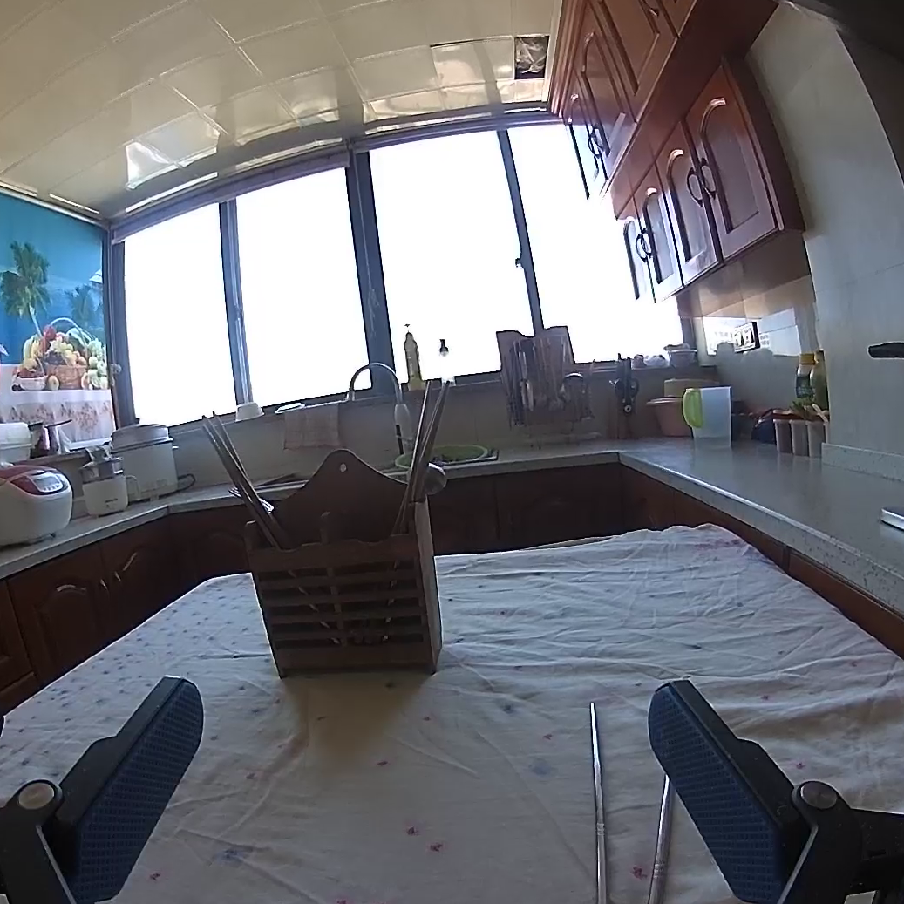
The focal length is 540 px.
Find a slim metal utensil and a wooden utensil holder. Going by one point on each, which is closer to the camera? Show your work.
Slim metal utensil: pixel (664, 814), depth: about 22.3 cm
Wooden utensil holder: pixel (340, 606), depth: about 43.4 cm
Compare the depths: 22.3 < 43.4
Answer: slim metal utensil
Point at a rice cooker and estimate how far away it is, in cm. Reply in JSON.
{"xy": [20, 504], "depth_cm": 112.8}
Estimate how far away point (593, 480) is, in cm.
145.9
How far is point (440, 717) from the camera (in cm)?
36.0
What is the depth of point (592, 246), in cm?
198.8
